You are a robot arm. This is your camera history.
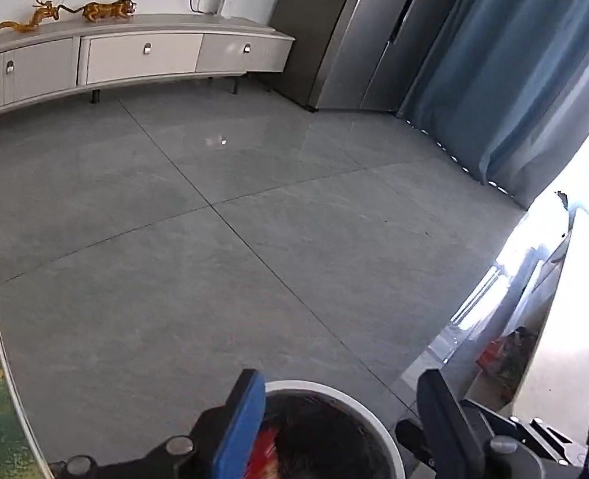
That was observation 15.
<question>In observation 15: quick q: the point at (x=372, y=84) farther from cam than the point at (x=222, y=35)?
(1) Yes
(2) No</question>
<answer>(1) Yes</answer>
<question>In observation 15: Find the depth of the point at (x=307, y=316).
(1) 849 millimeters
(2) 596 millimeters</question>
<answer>(1) 849 millimeters</answer>
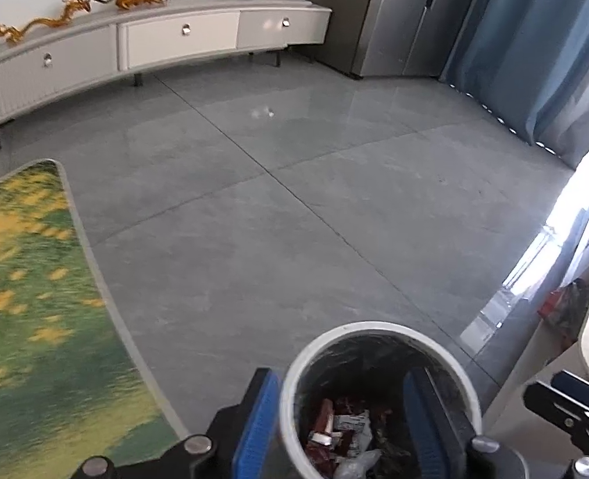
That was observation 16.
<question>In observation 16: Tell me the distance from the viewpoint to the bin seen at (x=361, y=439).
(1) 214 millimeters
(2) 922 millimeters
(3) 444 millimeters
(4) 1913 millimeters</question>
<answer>(3) 444 millimeters</answer>
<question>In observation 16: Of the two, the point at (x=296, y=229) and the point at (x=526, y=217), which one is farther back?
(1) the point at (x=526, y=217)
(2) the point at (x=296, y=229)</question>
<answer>(1) the point at (x=526, y=217)</answer>
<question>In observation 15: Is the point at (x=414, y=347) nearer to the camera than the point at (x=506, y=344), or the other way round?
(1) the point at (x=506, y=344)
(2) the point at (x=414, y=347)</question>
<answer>(1) the point at (x=506, y=344)</answer>
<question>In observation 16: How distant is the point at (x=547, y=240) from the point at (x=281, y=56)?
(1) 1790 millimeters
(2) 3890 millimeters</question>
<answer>(1) 1790 millimeters</answer>
